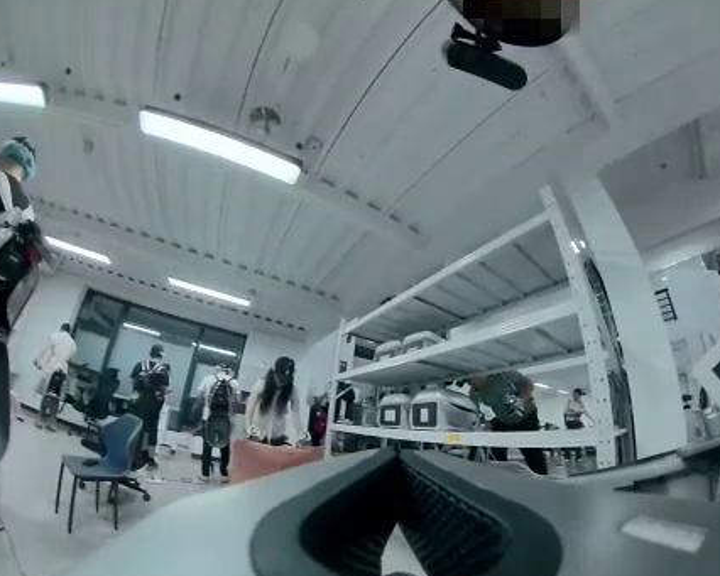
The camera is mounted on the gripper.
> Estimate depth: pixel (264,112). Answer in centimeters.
Approximately 130.9 cm.
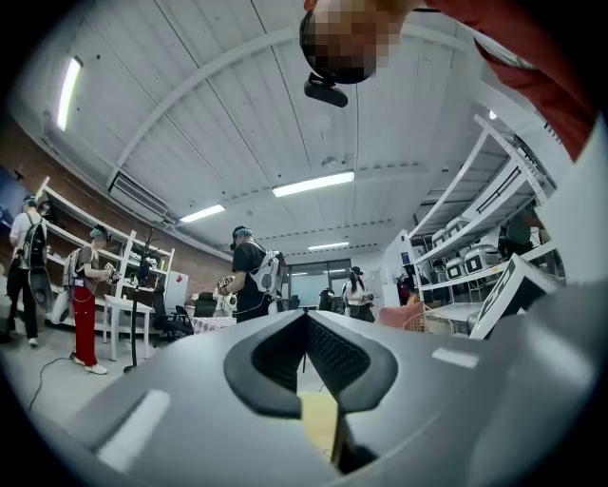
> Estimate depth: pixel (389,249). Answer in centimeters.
Approximately 520.5 cm.
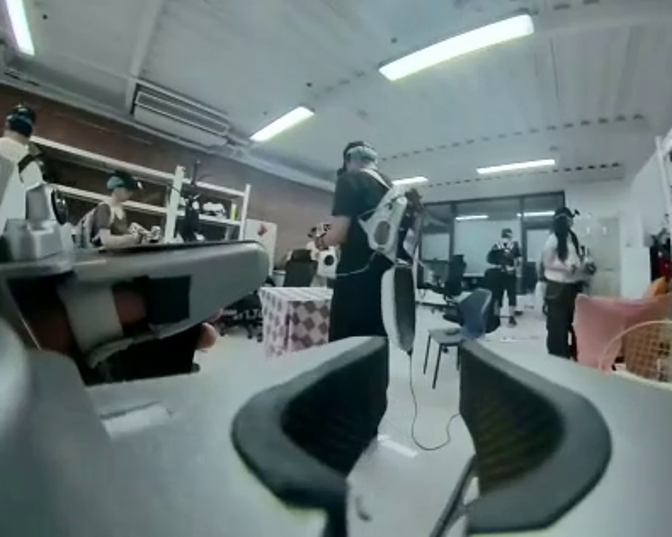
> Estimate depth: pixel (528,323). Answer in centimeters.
Approximately 354.2 cm.
